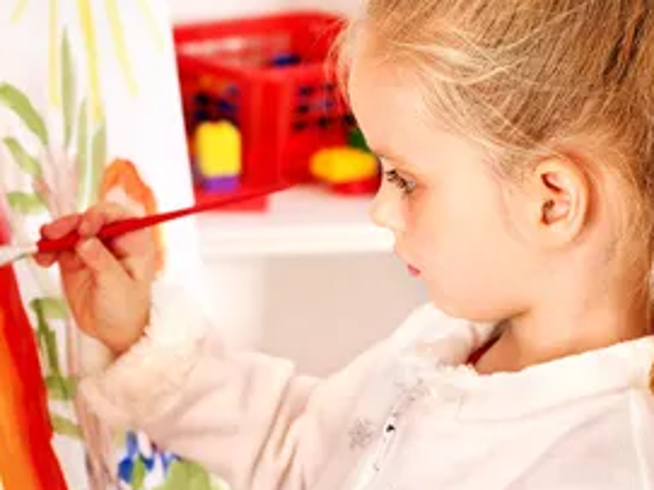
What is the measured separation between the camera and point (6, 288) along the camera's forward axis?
1.27m

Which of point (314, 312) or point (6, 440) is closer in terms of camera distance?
point (6, 440)

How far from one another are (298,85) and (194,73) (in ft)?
0.36

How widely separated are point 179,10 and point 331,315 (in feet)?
1.35

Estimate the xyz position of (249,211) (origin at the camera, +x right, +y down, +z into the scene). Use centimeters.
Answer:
(-8, -3, 201)

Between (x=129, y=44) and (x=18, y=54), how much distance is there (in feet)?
0.48

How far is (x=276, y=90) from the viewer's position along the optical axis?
6.52 ft

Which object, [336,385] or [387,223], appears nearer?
[387,223]

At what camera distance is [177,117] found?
1484mm

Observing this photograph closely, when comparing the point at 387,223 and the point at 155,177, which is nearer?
the point at 387,223

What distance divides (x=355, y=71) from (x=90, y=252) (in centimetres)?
23

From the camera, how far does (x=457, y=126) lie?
1.17 meters

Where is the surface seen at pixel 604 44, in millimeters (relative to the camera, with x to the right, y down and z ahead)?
(158, -114, 1165)

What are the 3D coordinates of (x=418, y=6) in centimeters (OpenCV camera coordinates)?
(5, -14, 118)

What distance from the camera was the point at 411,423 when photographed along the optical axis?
4.19 feet

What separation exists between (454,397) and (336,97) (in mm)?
871

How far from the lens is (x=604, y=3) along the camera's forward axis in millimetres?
1165

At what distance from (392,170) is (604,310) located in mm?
158

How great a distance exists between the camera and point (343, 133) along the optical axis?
6.96 feet

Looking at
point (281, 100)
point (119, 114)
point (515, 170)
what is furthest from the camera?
point (281, 100)

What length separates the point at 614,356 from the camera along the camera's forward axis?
3.96 ft

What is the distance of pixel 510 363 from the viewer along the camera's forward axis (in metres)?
1.29

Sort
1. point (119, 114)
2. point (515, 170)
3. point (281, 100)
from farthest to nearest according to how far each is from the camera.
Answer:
point (281, 100)
point (119, 114)
point (515, 170)
